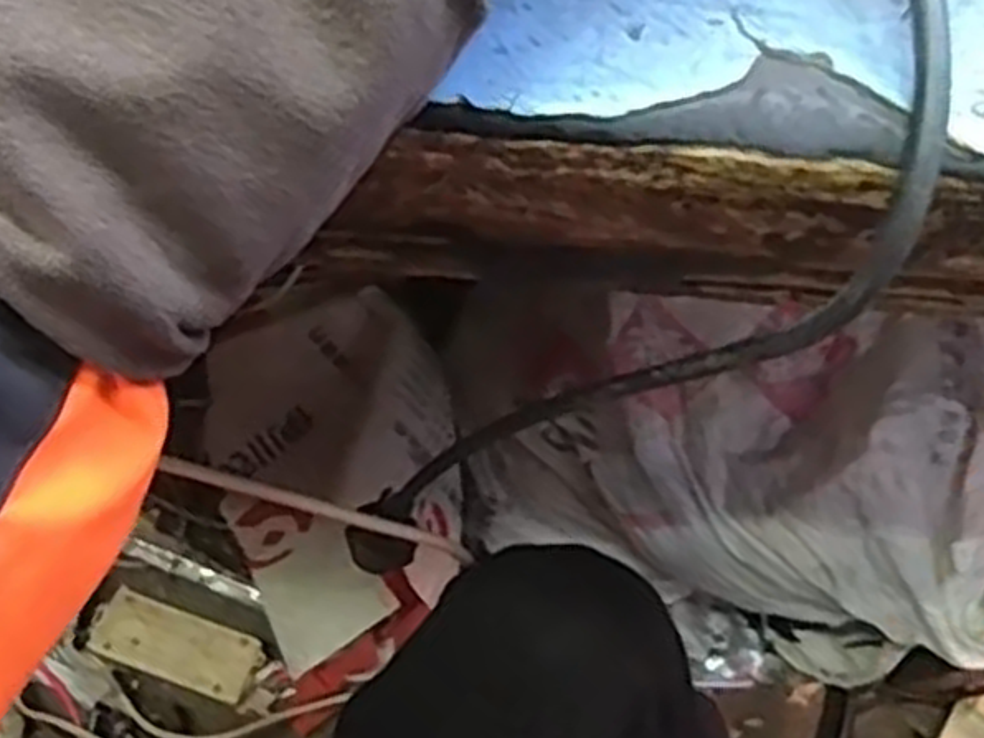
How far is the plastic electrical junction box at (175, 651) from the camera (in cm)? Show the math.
Edges: (94, 615), (253, 678)
True size ≈ 15.1 cm
Size in the image = sqrt((253 - 94)^2 + (678 - 615)^2) = 171 px
Focal length ≈ 1120 px
Depth = focal length * true size / size in the image = 1120 * 15.1 / 171 = 98.9 cm
